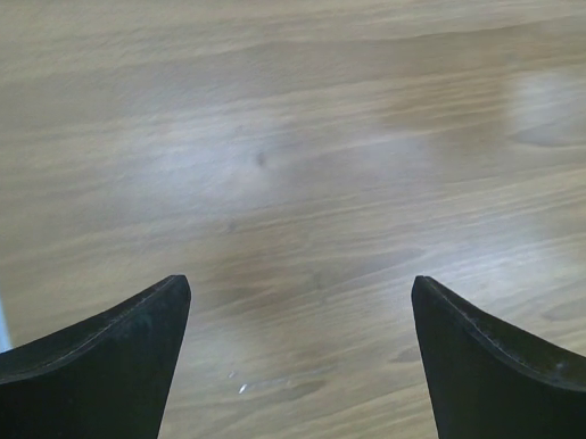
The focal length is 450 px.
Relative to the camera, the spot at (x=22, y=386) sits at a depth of 0.07 m.
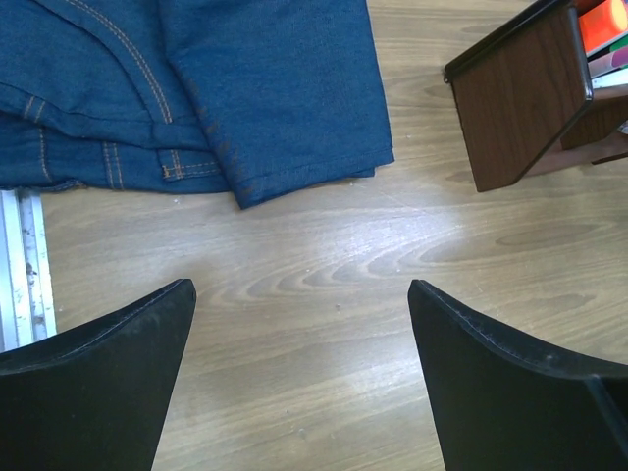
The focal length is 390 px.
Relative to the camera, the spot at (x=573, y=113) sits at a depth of 0.29 m.
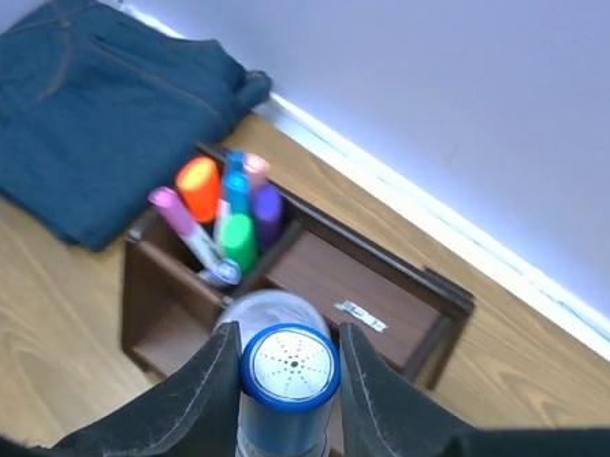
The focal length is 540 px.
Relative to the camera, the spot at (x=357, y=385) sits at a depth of 0.10 m.
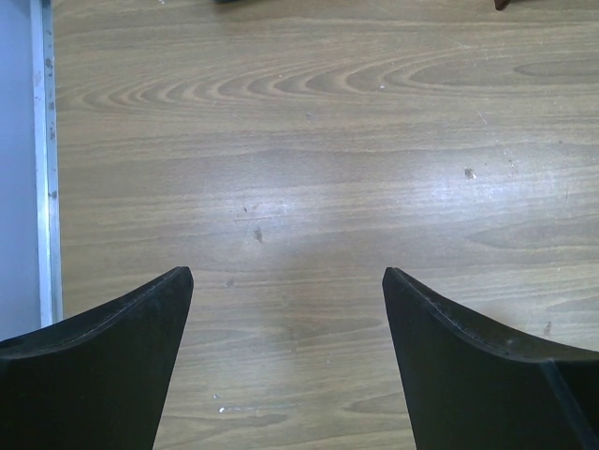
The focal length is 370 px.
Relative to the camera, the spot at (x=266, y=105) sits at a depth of 0.32 m.
